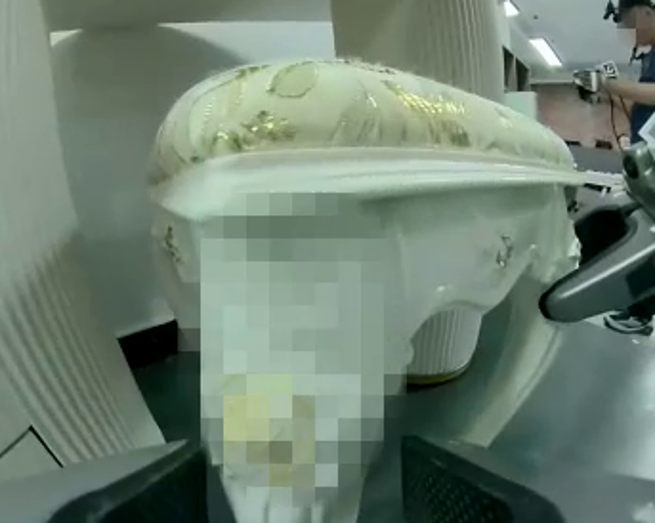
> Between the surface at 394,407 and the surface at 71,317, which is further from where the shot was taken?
the surface at 394,407
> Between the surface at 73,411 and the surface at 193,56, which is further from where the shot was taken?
the surface at 193,56
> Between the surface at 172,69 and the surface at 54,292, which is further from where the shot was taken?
the surface at 172,69
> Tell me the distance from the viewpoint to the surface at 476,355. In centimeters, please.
approx. 58.8 cm
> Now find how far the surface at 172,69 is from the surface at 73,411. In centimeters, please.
approx. 64.4 cm
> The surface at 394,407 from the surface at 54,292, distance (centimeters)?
approx. 50.0 cm
